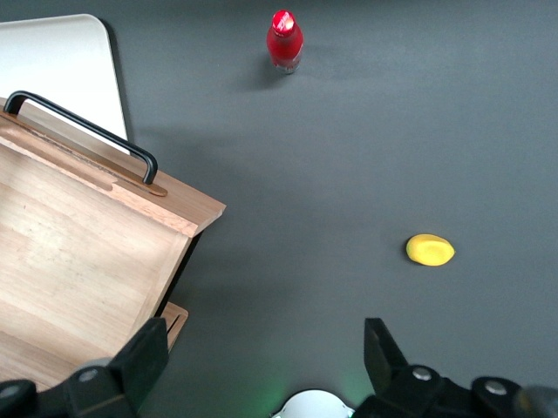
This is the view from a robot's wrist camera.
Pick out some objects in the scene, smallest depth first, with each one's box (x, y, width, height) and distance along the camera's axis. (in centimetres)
red bottle: [267, 10, 36, 64]; 41.4 cm
wooden box: [0, 95, 225, 294]; 43.4 cm
white tray: [0, 15, 127, 124]; 58.0 cm
yellow lemon: [406, 234, 49, 32]; 59.0 cm

